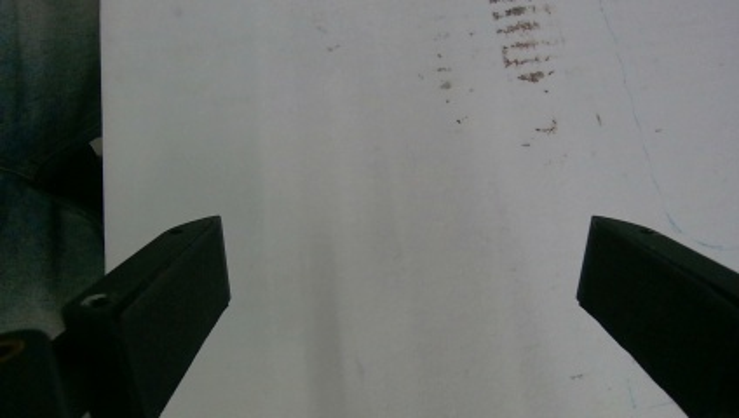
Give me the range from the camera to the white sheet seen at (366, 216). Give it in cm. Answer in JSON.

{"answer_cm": 19.6}

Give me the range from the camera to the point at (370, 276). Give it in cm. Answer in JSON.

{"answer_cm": 19.1}

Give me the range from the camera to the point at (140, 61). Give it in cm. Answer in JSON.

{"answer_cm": 19.9}

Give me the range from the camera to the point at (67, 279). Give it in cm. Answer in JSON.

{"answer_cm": 30.2}

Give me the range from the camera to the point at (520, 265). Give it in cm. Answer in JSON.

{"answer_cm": 20.0}

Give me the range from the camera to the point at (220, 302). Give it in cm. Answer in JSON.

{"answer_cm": 9.1}

